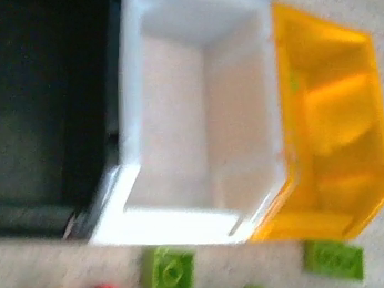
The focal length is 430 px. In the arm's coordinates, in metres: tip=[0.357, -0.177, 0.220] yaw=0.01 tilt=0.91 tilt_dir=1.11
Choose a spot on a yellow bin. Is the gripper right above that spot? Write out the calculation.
Yellow bin: pixel (330, 140)
Where the gripper would land: (1, 270)
Gap right in the image ≈ 0.276 m
Gap up in the image ≈ 0.117 m
Image right, in the arm's axes = (cos(yaw), sin(yaw)) = (cos(0.01), sin(0.01)) = (1.000, 0.010)
Image up, in the arm's axes = (-sin(yaw), cos(yaw)) = (-0.010, 1.000)
Move = gap right · image right + gap up · image up = 0.276 · (1.000, 0.010) + 0.117 · (-0.010, 1.000) = (0.275, 0.120) m
Goal = tip + move = (0.357, -0.177) + (0.275, 0.120) = (0.632, -0.057) m
Distance to move = √(0.275² + 0.120²) = 0.300 m
Lined up (within 0.02 m)? 0.300 ≥ 0.02, so no
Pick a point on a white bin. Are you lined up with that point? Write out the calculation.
White bin: pixel (174, 223)
Where the gripper would land: (1, 270)
Gap right in the image ≈ 0.100 m
Gap up in the image ≈ 0.031 m
Image right, in the arm's axes = (cos(yaw), sin(yaw)) = (cos(0.01), sin(0.01)) = (1.000, 0.010)
Image up, in the arm's axes = (-sin(yaw), cos(yaw)) = (-0.010, 1.000)
Move = gap right · image right + gap up · image up = 0.100 · (1.000, 0.010) + 0.031 · (-0.010, 1.000) = (0.100, 0.032) m
Goal = tip + move = (0.357, -0.177) + (0.100, 0.032) = (0.457, -0.145) m
Distance to move = √(0.100² + 0.032²) = 0.105 m
Lined up (within 0.02 m)? 0.105 ≥ 0.02, so no
